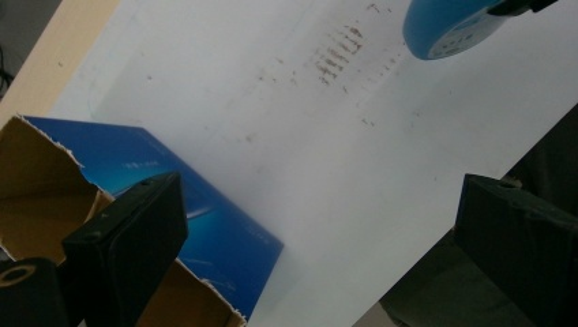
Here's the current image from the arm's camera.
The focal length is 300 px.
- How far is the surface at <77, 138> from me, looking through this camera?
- ~26.5 centimeters.
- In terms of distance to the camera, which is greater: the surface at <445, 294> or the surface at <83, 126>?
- The surface at <445, 294>.
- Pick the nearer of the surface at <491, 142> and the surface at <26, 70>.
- The surface at <491, 142>.
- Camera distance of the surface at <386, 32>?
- ~34.2 centimeters.
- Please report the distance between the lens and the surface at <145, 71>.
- ~38.7 centimeters.
